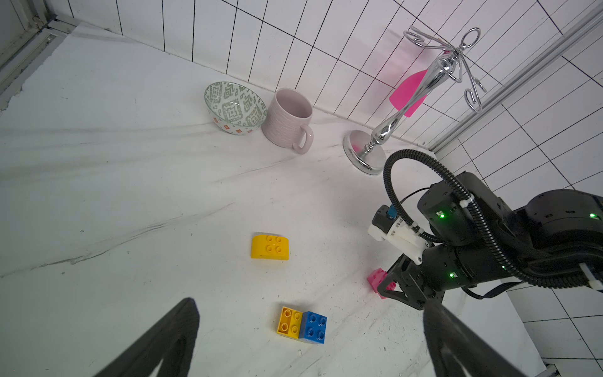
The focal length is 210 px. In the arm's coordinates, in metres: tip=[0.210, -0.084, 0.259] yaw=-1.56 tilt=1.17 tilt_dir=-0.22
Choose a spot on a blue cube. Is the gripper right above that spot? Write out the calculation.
Blue cube: at (312, 327)
Going straight down, the gripper lands at: (220, 342)
Error right in the image: about 0.115 m
Error up in the image: about 0.017 m
Image right, in the arm's axes = (cos(yaw), sin(yaw)) = (cos(-1.56), sin(-1.56)) = (0.011, -1.000)
Image up, in the arm's axes = (-sin(yaw), cos(yaw)) = (1.000, 0.011)
Move = error right * image right + error up * image up = 0.115 * (0.011, -1.000) + 0.017 * (1.000, 0.011) = (0.018, -0.115) m
Target = tip + move = (0.210, -0.084) + (0.018, -0.115) = (0.228, -0.199) m
Distance to move = sqrt(0.018^2 + (-0.115)^2) = 0.116 m
Lined up (within 0.02 m)? 0.116 >= 0.02, so no
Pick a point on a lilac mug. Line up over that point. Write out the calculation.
Lilac mug: at (285, 126)
Going straight down, the gripper lands at: (220, 342)
Error right in the image: about 0.035 m
Error up in the image: about 0.350 m
Image right, in the arm's axes = (cos(yaw), sin(yaw)) = (cos(-1.56), sin(-1.56)) = (0.011, -1.000)
Image up, in the arm's axes = (-sin(yaw), cos(yaw)) = (1.000, 0.011)
Move = error right * image right + error up * image up = 0.035 * (0.011, -1.000) + 0.350 * (1.000, 0.011) = (0.350, -0.031) m
Target = tip + move = (0.210, -0.084) + (0.350, -0.031) = (0.560, -0.115) m
Distance to move = sqrt(0.350^2 + (-0.031)^2) = 0.351 m
Lined up before the move (within 0.02 m)? 0.351 >= 0.02, so no
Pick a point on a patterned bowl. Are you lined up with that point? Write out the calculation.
Patterned bowl: at (237, 107)
Going straight down, the gripper lands at: (220, 342)
Error right in the image: about -0.065 m, after correcting for the viewing angle (in raw pixels, the point is right of the landing spot)
Error up in the image: about 0.380 m
Image right, in the arm's axes = (cos(yaw), sin(yaw)) = (cos(-1.56), sin(-1.56)) = (0.011, -1.000)
Image up, in the arm's axes = (-sin(yaw), cos(yaw)) = (1.000, 0.011)
Move = error right * image right + error up * image up = -0.065 * (0.011, -1.000) + 0.380 * (1.000, 0.011) = (0.379, 0.069) m
Target = tip + move = (0.210, -0.084) + (0.379, 0.069) = (0.589, -0.015) m
Distance to move = sqrt(0.379^2 + 0.069^2) = 0.385 m
Lined up (within 0.02 m)? 0.385 >= 0.02, so no
